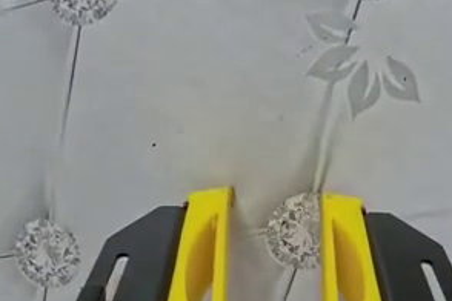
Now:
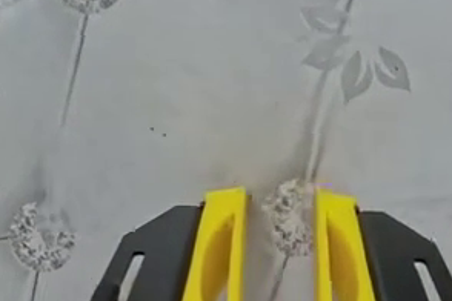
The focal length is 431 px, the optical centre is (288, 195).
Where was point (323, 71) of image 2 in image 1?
[330, 82]
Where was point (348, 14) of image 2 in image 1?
[355, 21]
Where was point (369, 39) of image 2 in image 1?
[377, 47]
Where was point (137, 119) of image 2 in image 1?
[138, 135]
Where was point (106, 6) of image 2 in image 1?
[100, 16]
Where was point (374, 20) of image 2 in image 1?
[382, 27]
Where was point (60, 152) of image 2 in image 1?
[61, 170]
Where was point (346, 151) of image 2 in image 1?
[353, 164]
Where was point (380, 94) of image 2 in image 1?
[389, 106]
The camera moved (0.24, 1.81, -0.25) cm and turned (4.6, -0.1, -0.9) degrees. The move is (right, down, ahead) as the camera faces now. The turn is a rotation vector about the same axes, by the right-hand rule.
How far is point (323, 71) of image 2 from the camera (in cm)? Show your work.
In image 1: (330, 82)
Lens distortion: small
Corrected for the turn = (330, 82) rotated by (-4.6, 0.1, 0.9) degrees = (331, 119)
Parallax in y = 119 − 71 = 48 px
Pixels from centre = 119 − 195 = -76 px
Depth = (focal length × move down − pixels from centre × move ahead) / parallax = (431 × 1.81 − (-76) × (-0.25)) / 48 = (780.11 − 19) / 48 = 761.11 / 48 = 15.9 cm
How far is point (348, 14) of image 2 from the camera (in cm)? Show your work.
In image 1: (355, 21)
Lens distortion: too large to triangulate
Estimated depth ≈ 15.4 cm
